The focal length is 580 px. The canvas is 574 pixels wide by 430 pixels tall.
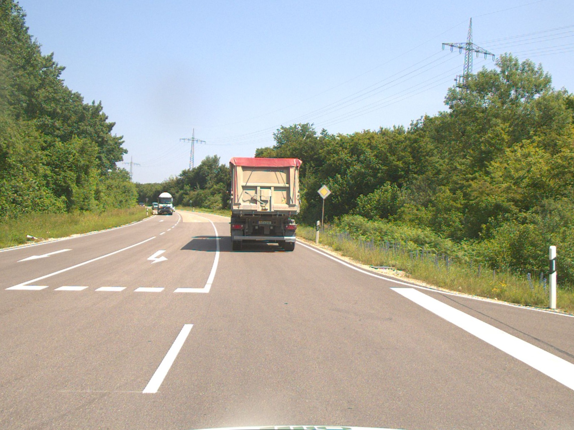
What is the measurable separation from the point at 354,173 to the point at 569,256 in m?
34.7

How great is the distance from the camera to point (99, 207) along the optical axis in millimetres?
59816

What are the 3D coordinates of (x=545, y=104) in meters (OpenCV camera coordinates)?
(14.76, -6.05, 33.42)

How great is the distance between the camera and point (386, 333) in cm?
768

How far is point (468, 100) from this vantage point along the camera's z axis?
113 ft

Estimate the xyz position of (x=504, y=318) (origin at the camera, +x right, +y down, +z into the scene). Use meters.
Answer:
(3.32, 1.51, 8.91)

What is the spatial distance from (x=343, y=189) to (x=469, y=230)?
2732 cm

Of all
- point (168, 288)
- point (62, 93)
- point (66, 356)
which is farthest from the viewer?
point (62, 93)

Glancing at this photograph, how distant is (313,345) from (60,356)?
2833 mm

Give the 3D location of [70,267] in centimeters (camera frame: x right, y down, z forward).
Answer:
(-573, 132, 1524)

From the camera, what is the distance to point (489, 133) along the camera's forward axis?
3334 centimetres

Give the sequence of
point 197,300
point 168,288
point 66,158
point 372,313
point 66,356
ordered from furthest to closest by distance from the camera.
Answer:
point 66,158
point 168,288
point 197,300
point 372,313
point 66,356

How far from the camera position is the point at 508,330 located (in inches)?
315

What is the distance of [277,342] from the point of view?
276 inches

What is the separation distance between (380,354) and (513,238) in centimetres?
1207

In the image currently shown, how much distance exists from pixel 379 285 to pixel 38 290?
6.96 meters

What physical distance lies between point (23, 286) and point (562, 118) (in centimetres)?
3091

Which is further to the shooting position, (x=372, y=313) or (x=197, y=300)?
(x=197, y=300)

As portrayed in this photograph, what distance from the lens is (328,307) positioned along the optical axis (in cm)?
965

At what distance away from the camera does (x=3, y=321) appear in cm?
791

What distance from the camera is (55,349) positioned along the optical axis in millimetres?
6454

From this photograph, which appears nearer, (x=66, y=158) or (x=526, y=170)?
(x=526, y=170)
